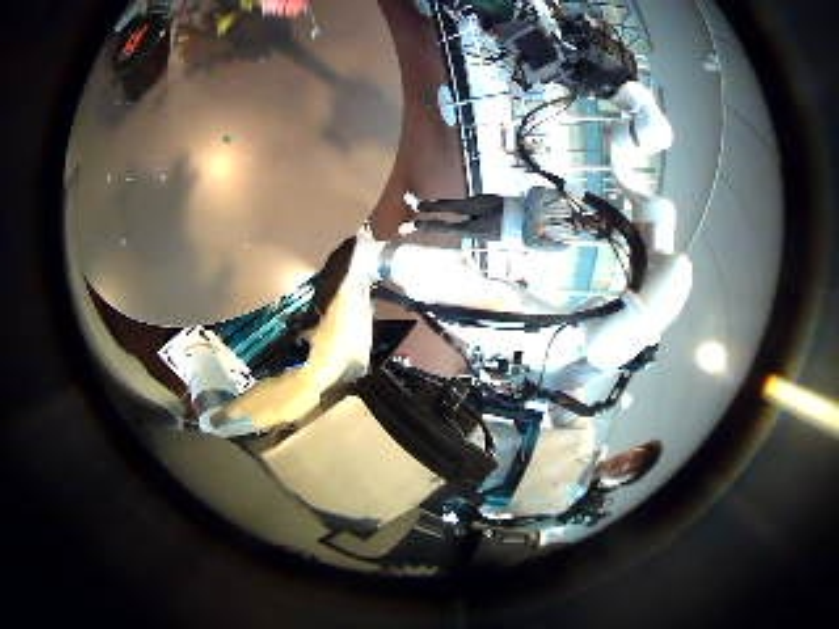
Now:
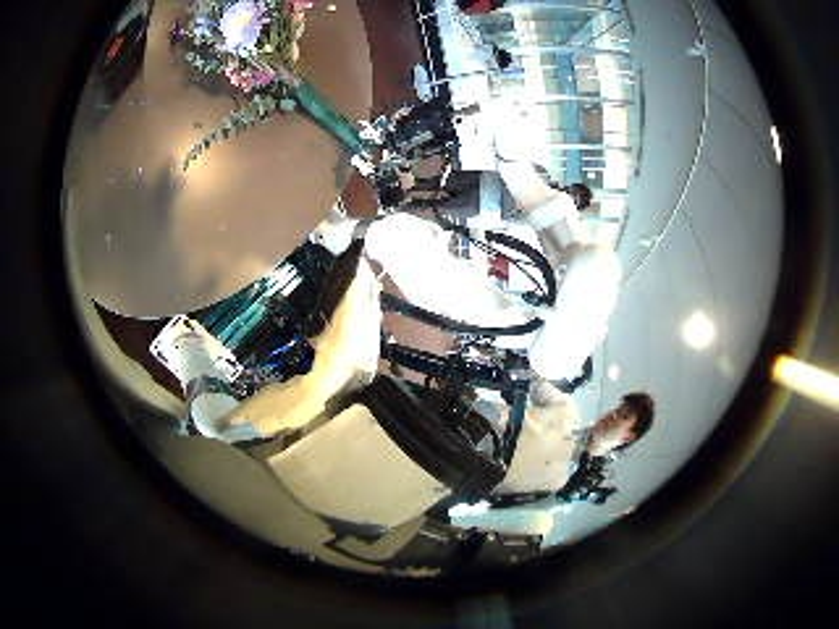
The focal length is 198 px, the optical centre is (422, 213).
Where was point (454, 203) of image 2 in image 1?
[475, 226]
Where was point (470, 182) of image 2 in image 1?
[493, 206]
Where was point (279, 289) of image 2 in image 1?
[298, 307]
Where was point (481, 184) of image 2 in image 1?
[503, 210]
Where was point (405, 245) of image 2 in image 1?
[435, 274]
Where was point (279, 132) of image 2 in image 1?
[311, 151]
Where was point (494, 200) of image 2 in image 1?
[515, 226]
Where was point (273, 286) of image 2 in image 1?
[293, 304]
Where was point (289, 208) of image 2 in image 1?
[317, 228]
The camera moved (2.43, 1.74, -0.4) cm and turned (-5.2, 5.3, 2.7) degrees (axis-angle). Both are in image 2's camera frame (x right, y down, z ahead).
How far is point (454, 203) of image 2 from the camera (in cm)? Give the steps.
In image 1: (475, 226)
Lens distortion: small
Without the rotation = (475, 226) rotated by (5.2, -5.3, -2.7) degrees = (456, 206)
Parallax in y = 206 - 203 = 3 px, too small to triangulate
Depth by eye: about 155.1 cm
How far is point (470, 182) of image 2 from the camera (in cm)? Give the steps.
In image 1: (493, 206)
Lens distortion: small
Without the rotation = (493, 206) rotated by (5.2, -5.3, -2.7) degrees = (473, 185)
Parallax in x = 473 - 470 = 3 px, too small to triangulate
Depth by eye: about 151.4 cm
